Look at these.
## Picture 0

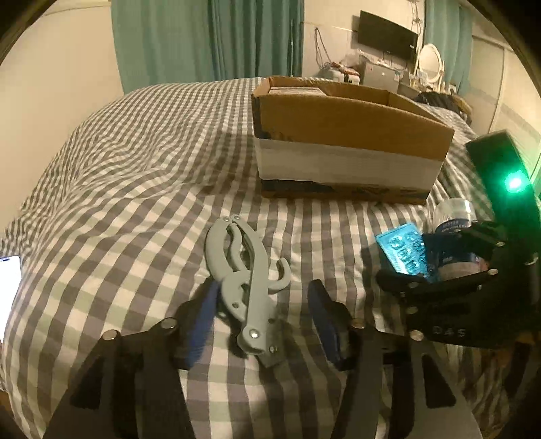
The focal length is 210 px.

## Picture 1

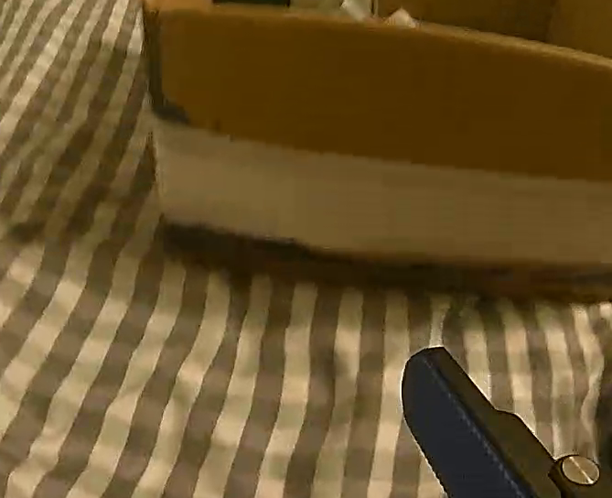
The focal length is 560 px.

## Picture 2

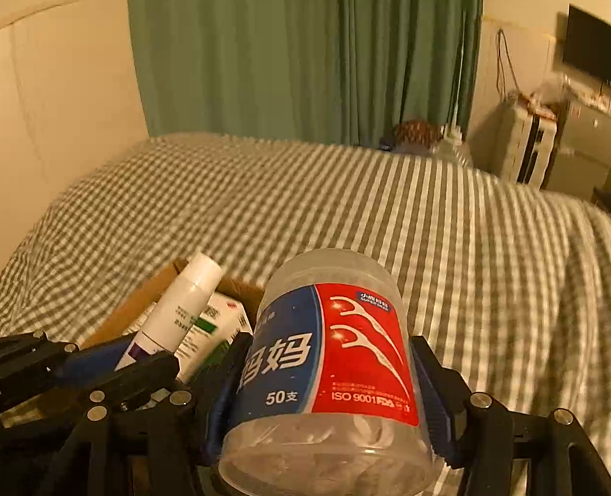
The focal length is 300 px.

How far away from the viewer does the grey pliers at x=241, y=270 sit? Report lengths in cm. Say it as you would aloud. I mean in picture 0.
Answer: Fourteen centimetres
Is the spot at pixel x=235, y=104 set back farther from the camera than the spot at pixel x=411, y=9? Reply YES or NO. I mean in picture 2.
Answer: NO
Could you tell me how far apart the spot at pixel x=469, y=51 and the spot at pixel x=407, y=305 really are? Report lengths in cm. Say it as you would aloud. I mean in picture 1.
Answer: Ten centimetres
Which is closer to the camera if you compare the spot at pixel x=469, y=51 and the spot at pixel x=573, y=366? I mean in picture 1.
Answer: The spot at pixel x=469, y=51
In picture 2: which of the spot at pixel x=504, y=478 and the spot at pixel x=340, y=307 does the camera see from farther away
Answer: The spot at pixel x=340, y=307
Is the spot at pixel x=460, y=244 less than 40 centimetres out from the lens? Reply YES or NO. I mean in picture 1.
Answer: YES
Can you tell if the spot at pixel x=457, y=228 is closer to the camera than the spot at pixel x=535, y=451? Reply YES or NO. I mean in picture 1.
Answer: NO
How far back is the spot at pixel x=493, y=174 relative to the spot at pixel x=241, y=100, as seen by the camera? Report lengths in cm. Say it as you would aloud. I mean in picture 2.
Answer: Forty-nine centimetres
